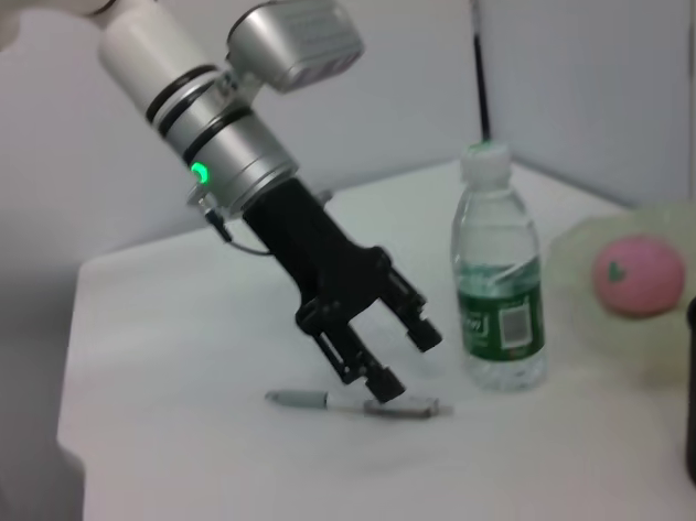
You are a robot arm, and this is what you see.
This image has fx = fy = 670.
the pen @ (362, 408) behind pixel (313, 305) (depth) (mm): 79
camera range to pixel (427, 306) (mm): 617
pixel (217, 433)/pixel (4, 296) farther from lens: pixel (4, 296)
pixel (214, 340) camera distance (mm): 629
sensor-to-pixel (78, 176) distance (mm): 861
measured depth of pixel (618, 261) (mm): 527
